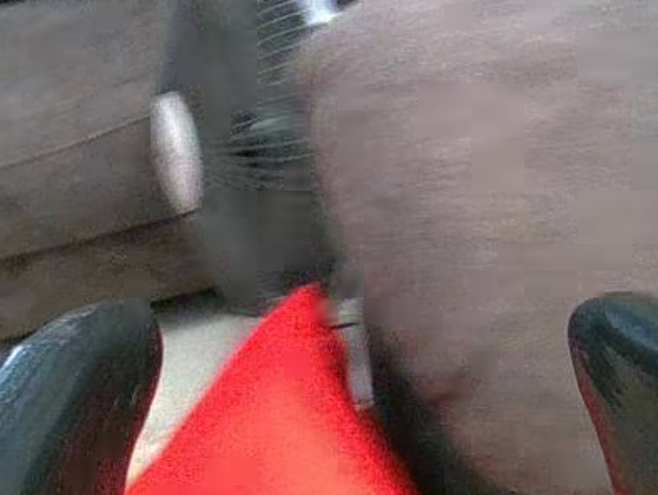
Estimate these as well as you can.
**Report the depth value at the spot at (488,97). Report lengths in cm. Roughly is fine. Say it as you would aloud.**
twenty-six centimetres

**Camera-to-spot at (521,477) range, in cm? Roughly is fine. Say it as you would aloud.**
twenty-five centimetres

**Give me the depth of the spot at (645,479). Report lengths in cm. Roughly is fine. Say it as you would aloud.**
eight centimetres

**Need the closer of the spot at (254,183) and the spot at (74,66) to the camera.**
the spot at (254,183)

